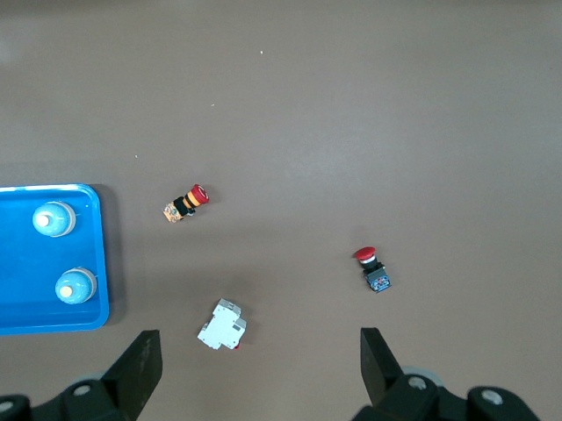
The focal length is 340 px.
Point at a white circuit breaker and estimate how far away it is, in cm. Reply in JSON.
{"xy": [223, 324], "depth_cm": 60.5}
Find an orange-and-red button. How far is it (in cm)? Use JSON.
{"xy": [186, 204], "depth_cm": 59.6}
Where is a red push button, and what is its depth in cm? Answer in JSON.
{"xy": [372, 267], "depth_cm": 61.1}
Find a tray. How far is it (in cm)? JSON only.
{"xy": [26, 263], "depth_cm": 62.7}
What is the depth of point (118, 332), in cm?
64.0
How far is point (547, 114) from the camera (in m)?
0.617
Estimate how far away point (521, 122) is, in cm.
61.7
